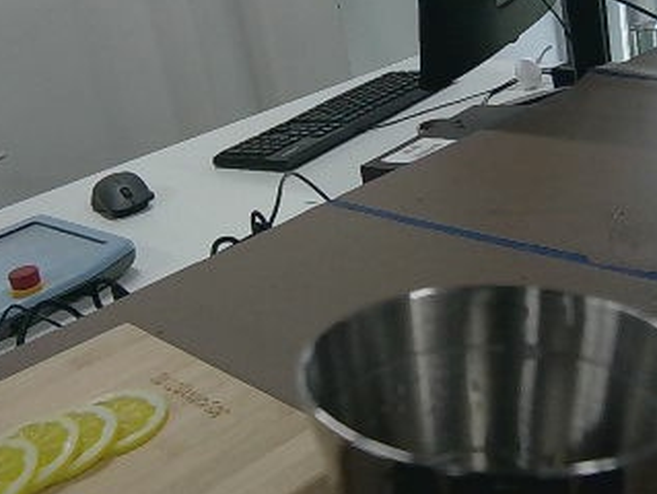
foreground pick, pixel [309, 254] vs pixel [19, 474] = pixel [19, 474]
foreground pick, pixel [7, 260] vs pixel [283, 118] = pixel [7, 260]
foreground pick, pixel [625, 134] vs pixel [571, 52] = pixel [625, 134]
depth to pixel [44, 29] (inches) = 104.0
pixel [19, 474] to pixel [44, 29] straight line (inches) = 93.0
